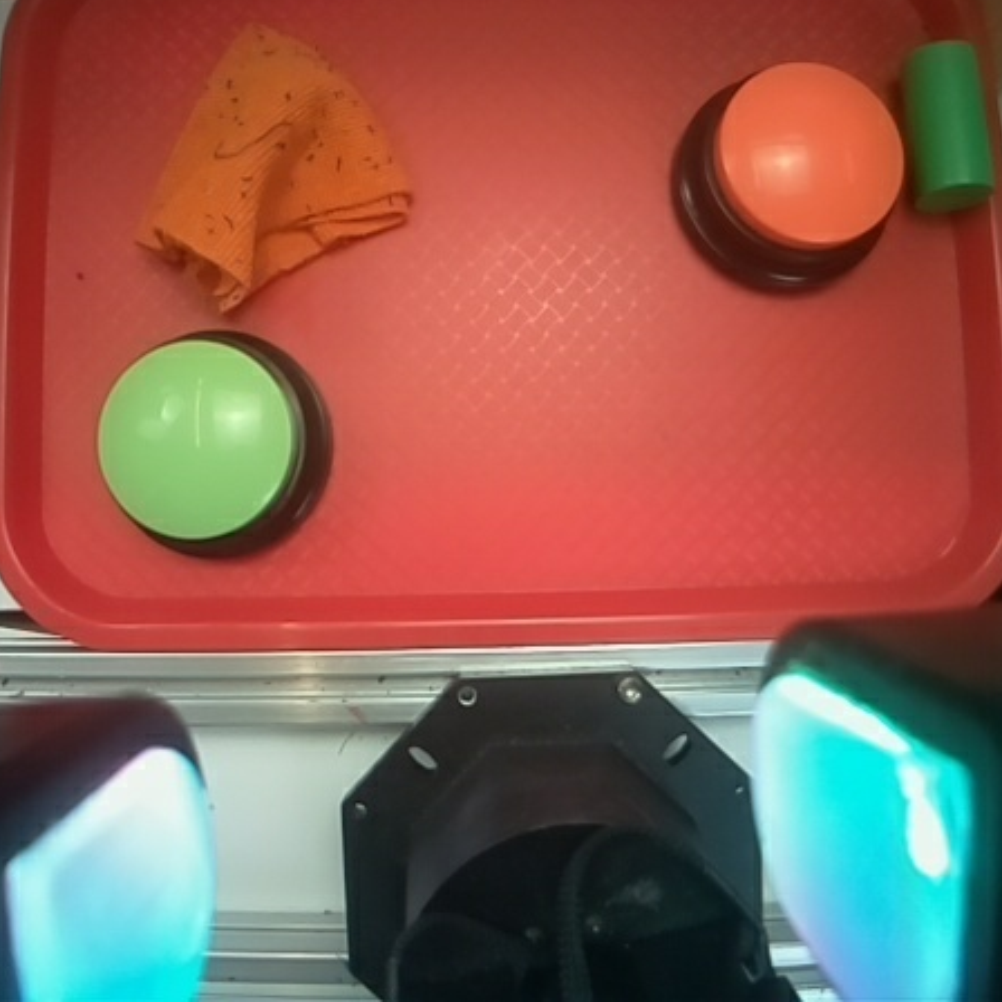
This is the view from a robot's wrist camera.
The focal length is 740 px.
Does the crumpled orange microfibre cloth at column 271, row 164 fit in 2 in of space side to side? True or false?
False
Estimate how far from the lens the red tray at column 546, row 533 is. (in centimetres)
29.7 cm
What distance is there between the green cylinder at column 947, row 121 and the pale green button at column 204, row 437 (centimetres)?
31.3 cm
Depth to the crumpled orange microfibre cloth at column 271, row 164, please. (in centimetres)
27.4 cm
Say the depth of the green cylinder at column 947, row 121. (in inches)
11.1 in
